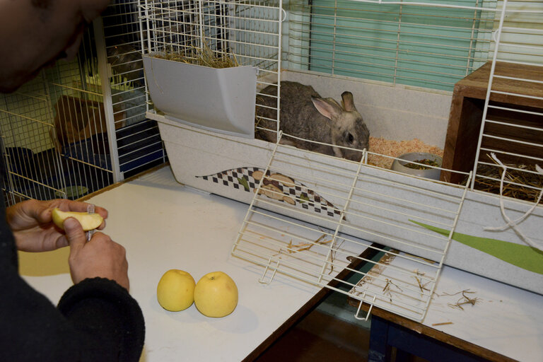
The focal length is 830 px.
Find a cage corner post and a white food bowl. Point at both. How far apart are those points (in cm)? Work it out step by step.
Cage corner post: at (107, 97), depth ~ 208.8 cm
White food bowl: at (414, 171), depth ~ 192.4 cm
Gap across the image ~ 76.7 cm
Depth gap = 208.8 - 192.4 = 16.4 cm
Distance = sqrt(gap across the image**2 + depth gap**2) = sqrt(76.7**2 + 16.4**2) = 78.4 cm
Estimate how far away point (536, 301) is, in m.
1.705
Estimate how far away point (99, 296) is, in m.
1.277
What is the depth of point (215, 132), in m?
1.990
